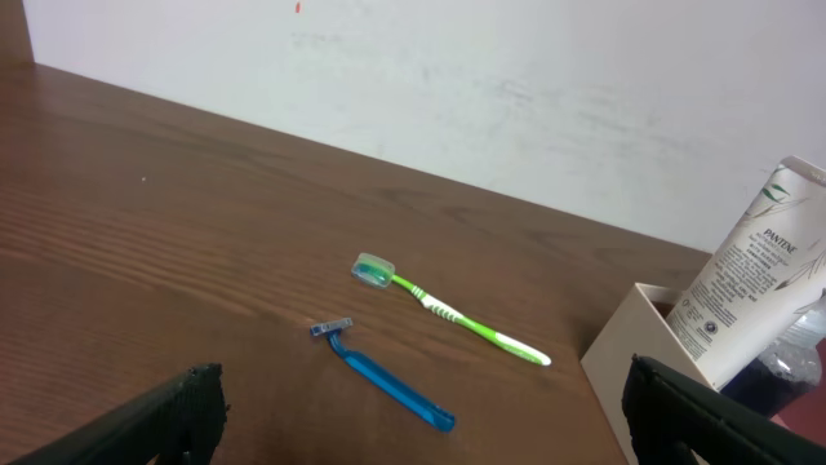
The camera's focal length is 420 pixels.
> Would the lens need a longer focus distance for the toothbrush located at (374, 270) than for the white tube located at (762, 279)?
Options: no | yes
yes
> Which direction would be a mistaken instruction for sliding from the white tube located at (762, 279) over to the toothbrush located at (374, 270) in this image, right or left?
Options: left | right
right
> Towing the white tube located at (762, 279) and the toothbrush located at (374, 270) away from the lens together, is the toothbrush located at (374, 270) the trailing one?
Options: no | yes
no
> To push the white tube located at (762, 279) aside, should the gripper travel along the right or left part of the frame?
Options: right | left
right
